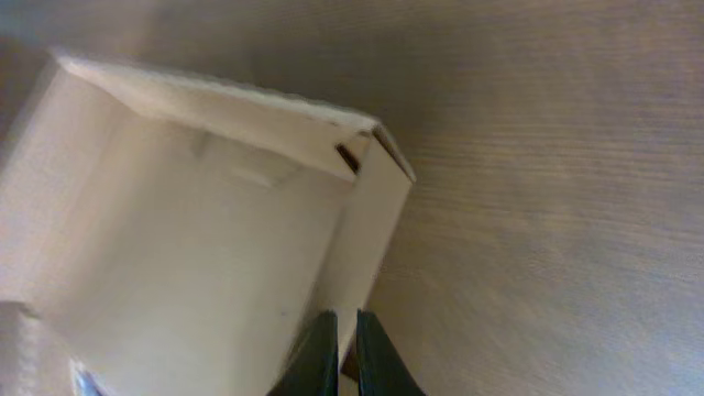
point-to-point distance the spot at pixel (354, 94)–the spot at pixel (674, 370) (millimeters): 180
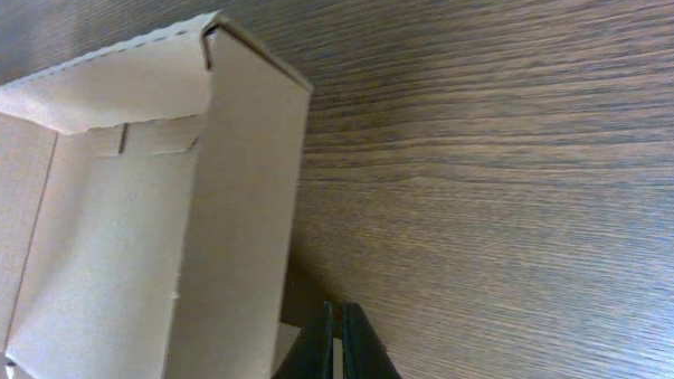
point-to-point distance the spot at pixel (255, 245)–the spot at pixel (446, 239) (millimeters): 87
